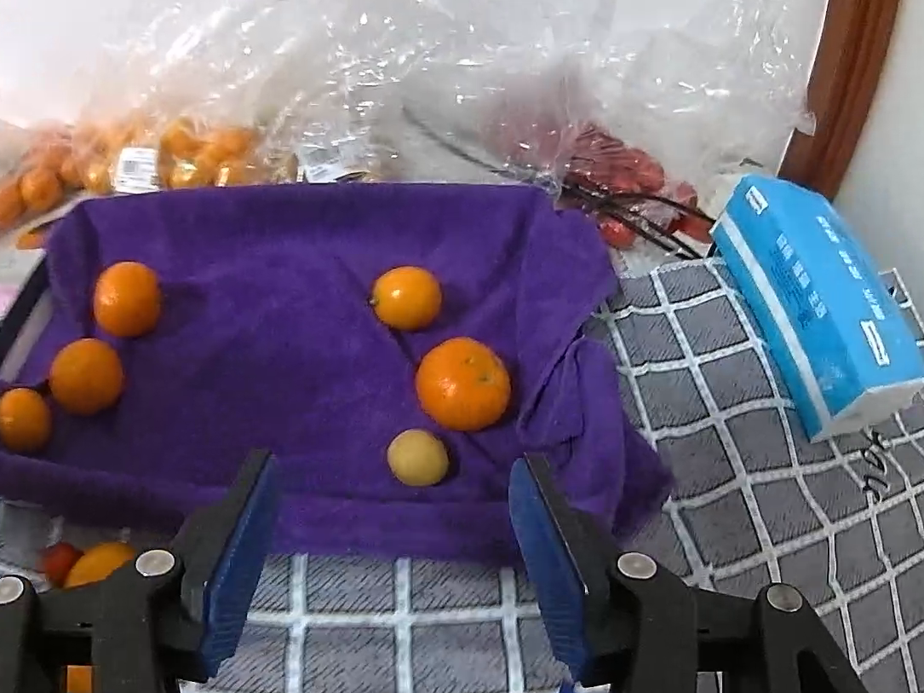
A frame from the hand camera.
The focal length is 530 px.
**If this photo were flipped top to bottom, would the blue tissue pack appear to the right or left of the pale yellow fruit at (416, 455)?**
right

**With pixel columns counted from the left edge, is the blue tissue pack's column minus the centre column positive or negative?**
positive

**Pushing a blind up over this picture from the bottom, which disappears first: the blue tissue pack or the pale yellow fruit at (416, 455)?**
the pale yellow fruit

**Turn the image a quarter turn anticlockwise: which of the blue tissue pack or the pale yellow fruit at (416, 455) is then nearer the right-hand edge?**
the pale yellow fruit

